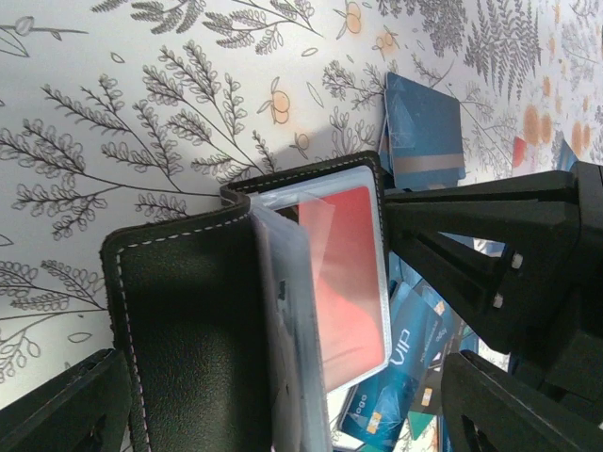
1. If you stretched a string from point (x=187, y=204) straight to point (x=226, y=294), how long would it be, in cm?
About 4.7 centimetres.
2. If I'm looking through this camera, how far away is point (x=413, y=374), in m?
Around 0.246 metres.
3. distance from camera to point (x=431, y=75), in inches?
About 10.0 inches.
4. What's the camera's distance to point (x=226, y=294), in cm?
It's about 11.1 centimetres away.
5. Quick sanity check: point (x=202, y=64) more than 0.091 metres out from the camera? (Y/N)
Y
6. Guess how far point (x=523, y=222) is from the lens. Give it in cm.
15.0 centimetres, roughly.
